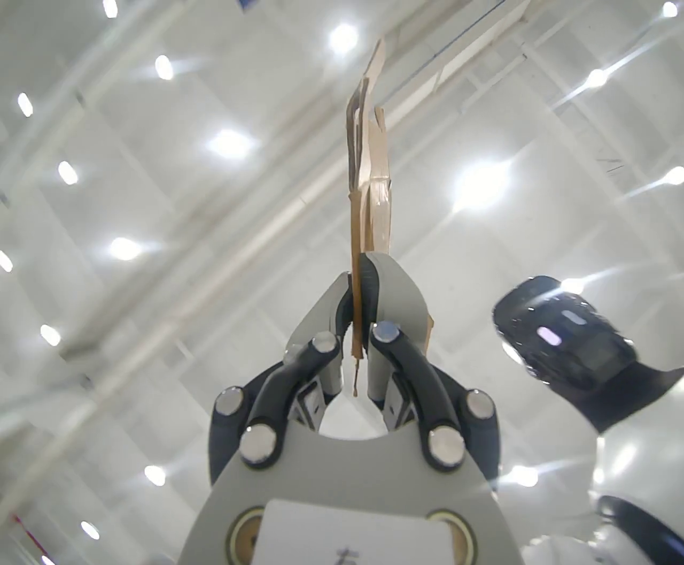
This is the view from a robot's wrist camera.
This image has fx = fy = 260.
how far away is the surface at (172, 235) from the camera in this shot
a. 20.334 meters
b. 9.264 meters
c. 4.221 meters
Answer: c
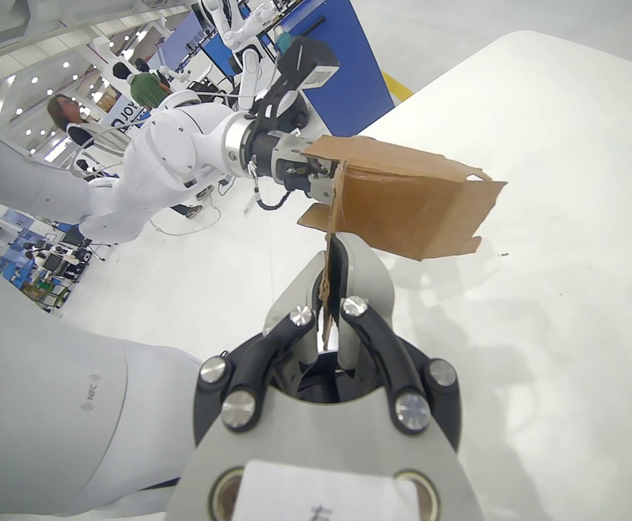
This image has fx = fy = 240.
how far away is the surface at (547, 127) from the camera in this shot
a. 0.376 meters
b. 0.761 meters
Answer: a
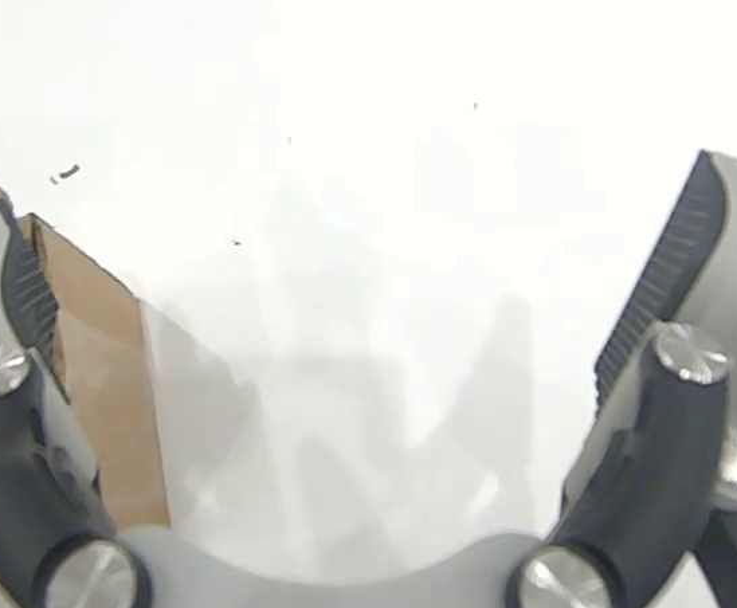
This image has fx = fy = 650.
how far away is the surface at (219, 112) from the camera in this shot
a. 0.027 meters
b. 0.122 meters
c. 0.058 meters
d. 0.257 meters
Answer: d
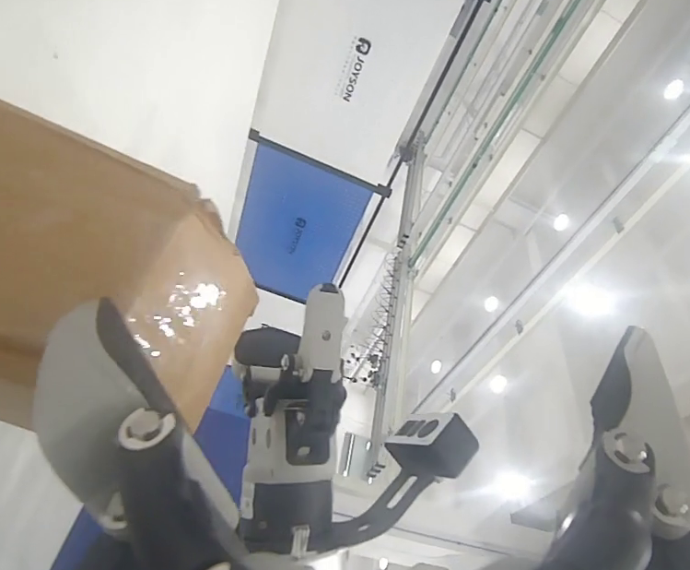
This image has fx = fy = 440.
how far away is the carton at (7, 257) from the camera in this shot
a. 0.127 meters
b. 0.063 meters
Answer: a
